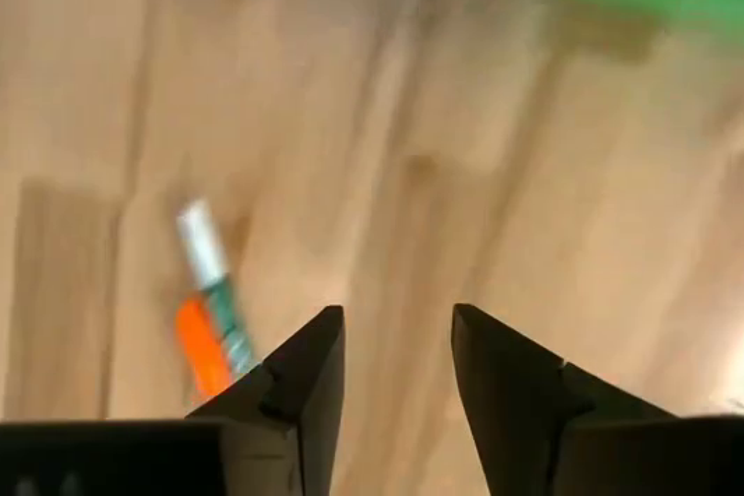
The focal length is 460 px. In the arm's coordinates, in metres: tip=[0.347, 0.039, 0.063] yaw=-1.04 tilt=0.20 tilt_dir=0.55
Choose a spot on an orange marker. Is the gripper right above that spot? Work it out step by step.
Orange marker: at (194, 329)
Going straight down, the gripper lands at: (385, 264)
Gap right in the image ≈ -0.075 m
Gap up in the image ≈ -0.025 m
Image right, in the arm's axes = (cos(yaw), sin(yaw)) = (cos(-1.04), sin(-1.04)) = (0.506, -0.862)
Image up, in the arm's axes = (-sin(yaw), cos(yaw)) = (0.862, 0.506)
Move = gap right × image right + gap up × image up = -0.075 × (0.506, -0.862) + (-0.025) × (0.862, 0.506) = (-0.059, 0.052) m
Target = tip + move = (0.347, 0.039) + (-0.059, 0.052) = (0.288, 0.091) m
Length of the move = √((-0.059)² + 0.052²) = 0.079 m
Lined up (within 0.02 m)? 0.079 ≥ 0.02, so no
